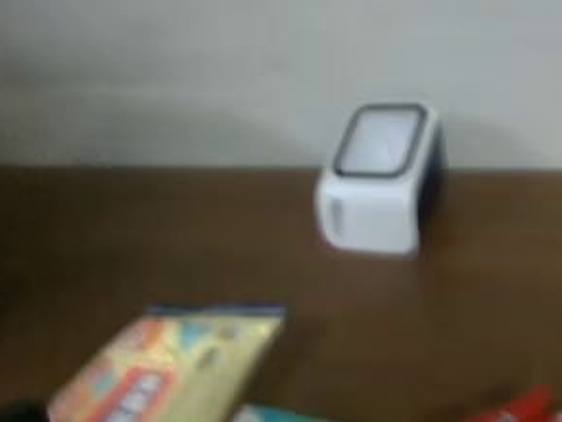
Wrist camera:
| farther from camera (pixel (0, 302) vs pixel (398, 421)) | pixel (0, 302) |
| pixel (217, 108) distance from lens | 72.5 centimeters |
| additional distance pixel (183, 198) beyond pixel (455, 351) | 30.8 centimeters |
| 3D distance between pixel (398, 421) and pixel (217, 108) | 44.2 centimeters |
